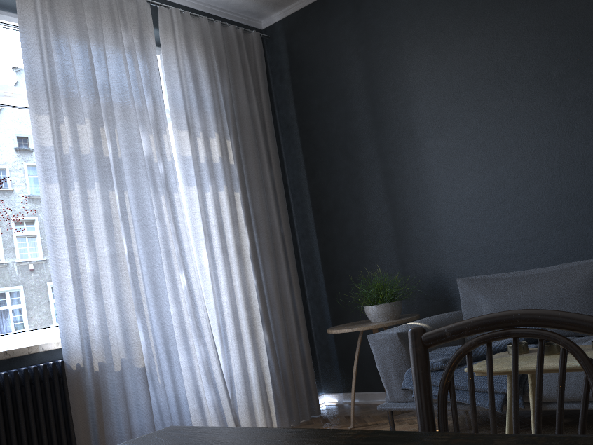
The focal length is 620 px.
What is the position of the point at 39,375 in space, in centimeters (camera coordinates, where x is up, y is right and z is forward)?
(-74, -123, 300)

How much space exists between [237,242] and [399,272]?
3.66 feet

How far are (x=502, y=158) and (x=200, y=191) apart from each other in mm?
1851

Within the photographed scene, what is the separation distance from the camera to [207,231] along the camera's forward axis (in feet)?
12.6

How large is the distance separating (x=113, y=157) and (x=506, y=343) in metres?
2.26

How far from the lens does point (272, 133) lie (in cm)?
447

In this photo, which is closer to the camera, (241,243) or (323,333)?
(241,243)

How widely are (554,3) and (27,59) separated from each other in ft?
9.38

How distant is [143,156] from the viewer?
3.57 m

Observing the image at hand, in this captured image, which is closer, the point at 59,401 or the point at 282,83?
the point at 59,401

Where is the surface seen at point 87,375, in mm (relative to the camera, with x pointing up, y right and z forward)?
(-756, -1030, 3088)

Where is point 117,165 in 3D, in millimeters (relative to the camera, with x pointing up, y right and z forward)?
(312, -975, 3437)

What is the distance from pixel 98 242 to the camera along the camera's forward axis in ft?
10.7

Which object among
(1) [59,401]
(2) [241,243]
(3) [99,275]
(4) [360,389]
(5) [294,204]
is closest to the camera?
(1) [59,401]

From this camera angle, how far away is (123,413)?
3.16 metres

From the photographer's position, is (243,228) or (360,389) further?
(360,389)

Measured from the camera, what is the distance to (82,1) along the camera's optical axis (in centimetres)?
354

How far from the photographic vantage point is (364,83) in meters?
4.35

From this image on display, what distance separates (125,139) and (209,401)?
158 centimetres

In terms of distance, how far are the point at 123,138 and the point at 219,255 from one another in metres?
0.90

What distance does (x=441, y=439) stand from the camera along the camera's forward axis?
2.03 feet

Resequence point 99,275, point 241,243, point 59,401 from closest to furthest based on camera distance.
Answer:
point 59,401 → point 99,275 → point 241,243

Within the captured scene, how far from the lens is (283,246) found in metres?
4.30
